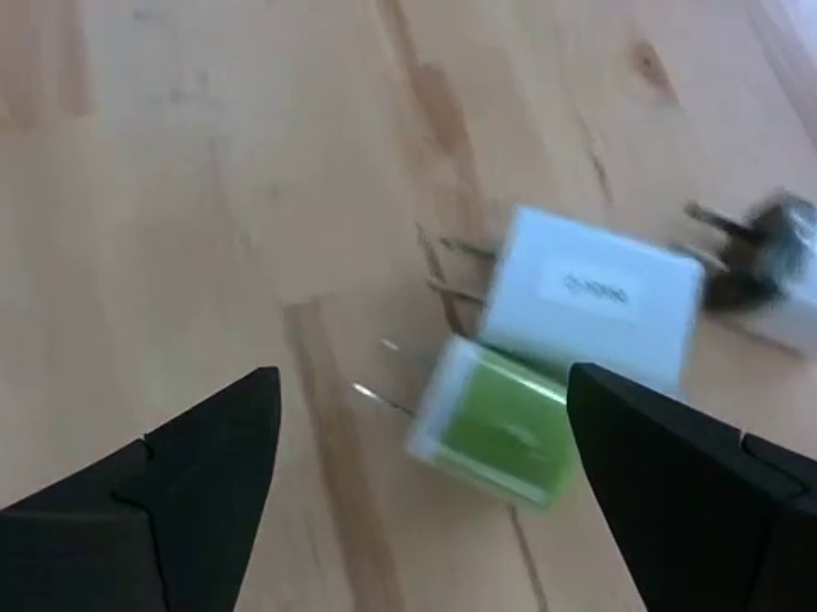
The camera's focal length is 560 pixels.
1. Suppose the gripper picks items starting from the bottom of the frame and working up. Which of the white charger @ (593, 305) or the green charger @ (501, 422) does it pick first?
the green charger
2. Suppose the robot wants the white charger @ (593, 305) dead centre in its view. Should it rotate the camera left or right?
right
